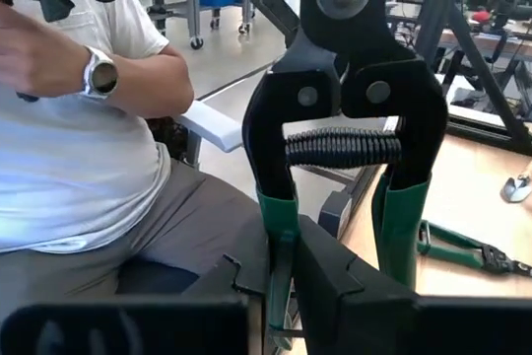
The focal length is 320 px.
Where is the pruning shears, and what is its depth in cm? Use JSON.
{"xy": [342, 148], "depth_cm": 9.0}
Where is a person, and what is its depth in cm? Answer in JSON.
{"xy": [46, 148], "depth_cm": 51.7}
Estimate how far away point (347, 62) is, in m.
0.087
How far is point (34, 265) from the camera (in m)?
0.534
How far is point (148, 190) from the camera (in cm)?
66.4
